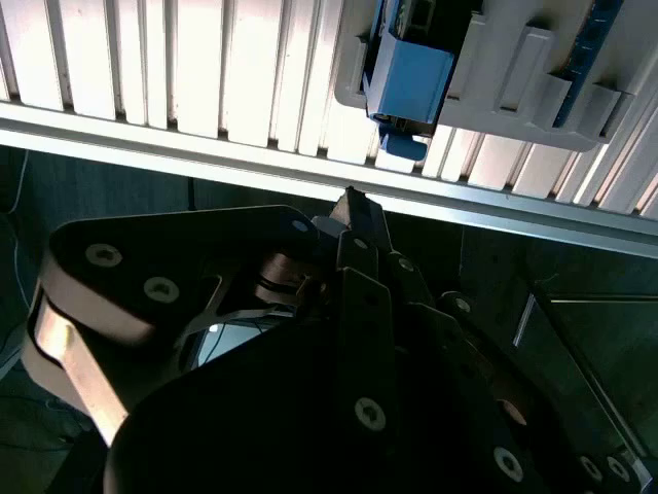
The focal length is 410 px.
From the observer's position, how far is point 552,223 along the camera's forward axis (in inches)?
15.36

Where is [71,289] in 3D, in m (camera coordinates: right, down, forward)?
(-0.045, 0.008, 0.070)

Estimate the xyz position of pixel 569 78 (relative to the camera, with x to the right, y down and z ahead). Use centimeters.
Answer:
(18.2, -12.5, 30.4)

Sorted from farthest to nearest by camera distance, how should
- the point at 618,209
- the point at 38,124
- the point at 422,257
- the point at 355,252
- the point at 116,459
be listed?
1. the point at 422,257
2. the point at 618,209
3. the point at 38,124
4. the point at 355,252
5. the point at 116,459

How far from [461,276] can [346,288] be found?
1.402 m

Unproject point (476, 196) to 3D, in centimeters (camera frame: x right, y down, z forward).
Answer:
(14.0, -4.6, 38.2)

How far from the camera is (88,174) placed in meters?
1.230

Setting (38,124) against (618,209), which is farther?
(618,209)

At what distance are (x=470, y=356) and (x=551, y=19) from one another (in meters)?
0.291

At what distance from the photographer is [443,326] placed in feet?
0.313

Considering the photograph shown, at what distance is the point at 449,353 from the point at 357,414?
0.102ft

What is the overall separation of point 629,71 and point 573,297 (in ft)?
4.417

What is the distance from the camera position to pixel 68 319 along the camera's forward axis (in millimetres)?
73

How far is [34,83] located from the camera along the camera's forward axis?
331 millimetres

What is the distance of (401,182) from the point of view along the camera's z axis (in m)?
0.376

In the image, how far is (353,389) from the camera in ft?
0.222

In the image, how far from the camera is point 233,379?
69 mm

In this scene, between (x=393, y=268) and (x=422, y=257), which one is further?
(x=422, y=257)

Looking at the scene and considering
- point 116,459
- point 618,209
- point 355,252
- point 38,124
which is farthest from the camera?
point 618,209

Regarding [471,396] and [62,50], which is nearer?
[471,396]

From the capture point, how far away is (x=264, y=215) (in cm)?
11.1

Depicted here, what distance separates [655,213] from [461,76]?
9.82 inches

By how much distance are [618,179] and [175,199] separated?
1.169 m
